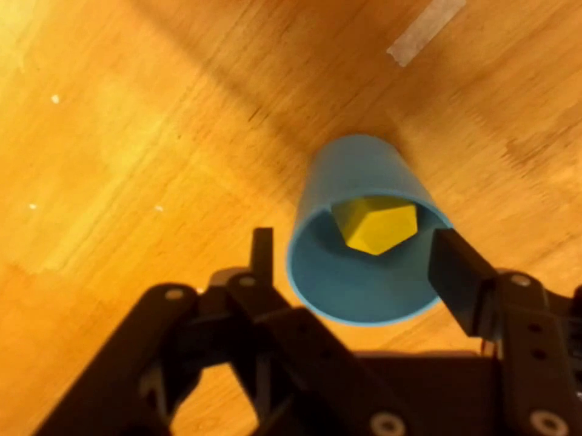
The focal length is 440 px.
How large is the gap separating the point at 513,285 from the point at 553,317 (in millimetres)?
21

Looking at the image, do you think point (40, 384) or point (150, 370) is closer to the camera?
point (150, 370)

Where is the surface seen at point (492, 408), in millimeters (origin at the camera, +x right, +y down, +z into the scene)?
(37, 35, 82)

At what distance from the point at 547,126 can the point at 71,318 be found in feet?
1.165

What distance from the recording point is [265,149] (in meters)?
0.263

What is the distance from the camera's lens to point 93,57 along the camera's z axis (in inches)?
9.57

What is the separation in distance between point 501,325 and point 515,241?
207 millimetres

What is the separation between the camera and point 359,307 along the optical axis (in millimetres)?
200

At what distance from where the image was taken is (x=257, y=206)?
284mm

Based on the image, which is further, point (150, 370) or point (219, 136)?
point (219, 136)

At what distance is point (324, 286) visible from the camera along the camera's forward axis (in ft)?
0.666

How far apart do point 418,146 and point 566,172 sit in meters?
0.085

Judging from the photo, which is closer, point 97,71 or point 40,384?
point 97,71

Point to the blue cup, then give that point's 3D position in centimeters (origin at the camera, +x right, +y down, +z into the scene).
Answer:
(359, 167), at (3.0, -2.2, 19.8)

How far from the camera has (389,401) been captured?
72 mm

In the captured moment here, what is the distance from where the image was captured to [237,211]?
287 millimetres

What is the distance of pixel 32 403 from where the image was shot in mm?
414

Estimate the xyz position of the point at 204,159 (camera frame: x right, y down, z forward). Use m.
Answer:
(-0.053, -0.036, 0.270)
